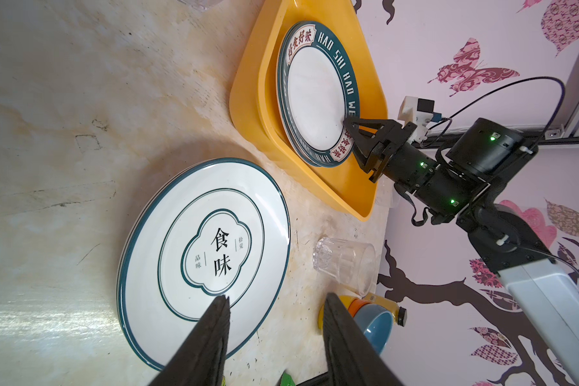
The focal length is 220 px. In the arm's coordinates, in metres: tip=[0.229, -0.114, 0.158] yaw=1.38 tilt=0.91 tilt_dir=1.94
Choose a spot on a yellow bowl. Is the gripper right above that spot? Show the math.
Yellow bowl: pixel (342, 187)
Going straight down, the gripper lands at: (155, 244)
Gap right in the image ≈ 0.382 m
Gap up in the image ≈ 0.032 m
Image right, in the arm's axes = (cos(yaw), sin(yaw)) = (cos(1.38), sin(1.38)) = (0.190, 0.982)
Image up, in the arm's axes = (-sin(yaw), cos(yaw)) = (-0.982, 0.190)
Move = gap right · image right + gap up · image up = 0.382 · (0.190, 0.982) + 0.032 · (-0.982, 0.190) = (0.041, 0.381) m
New position = tip + move = (0.229, -0.114) + (0.041, 0.381) = (0.270, 0.267) m
Length of the move = √(0.041² + 0.381²) = 0.383 m
Lined up (within 0.02 m)? 0.383 ≥ 0.02, so no
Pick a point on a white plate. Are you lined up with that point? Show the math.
White plate: pixel (216, 215)
Going straight down, the gripper lands at: (155, 244)
Gap right in the image ≈ 0.063 m
Gap up in the image ≈ 0.015 m
Image right, in the arm's axes = (cos(yaw), sin(yaw)) = (cos(1.38), sin(1.38)) = (0.190, 0.982)
Image up, in the arm's axes = (-sin(yaw), cos(yaw)) = (-0.982, 0.190)
Move = gap right · image right + gap up · image up = 0.063 · (0.190, 0.982) + 0.015 · (-0.982, 0.190) = (-0.003, 0.065) m
New position = tip + move = (0.229, -0.114) + (-0.003, 0.065) = (0.226, -0.049) m
Length of the move = √((-0.003)² + 0.065²) = 0.065 m
Lined up (within 0.02 m)? 0.065 ≥ 0.02, so no
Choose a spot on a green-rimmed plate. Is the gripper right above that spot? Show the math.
Green-rimmed plate: pixel (317, 81)
Going straight down, the gripper lands at: (155, 244)
Gap right in the image ≈ 0.229 m
Gap up in the image ≈ 0.191 m
Image right, in the arm's axes = (cos(yaw), sin(yaw)) = (cos(1.38), sin(1.38)) = (0.190, 0.982)
Image up, in the arm's axes = (-sin(yaw), cos(yaw)) = (-0.982, 0.190)
Move = gap right · image right + gap up · image up = 0.229 · (0.190, 0.982) + 0.191 · (-0.982, 0.190) = (-0.144, 0.261) m
New position = tip + move = (0.229, -0.114) + (-0.144, 0.261) = (0.085, 0.147) m
Length of the move = √((-0.144)² + 0.261²) = 0.298 m
Lined up (within 0.02 m)? 0.298 ≥ 0.02, so no
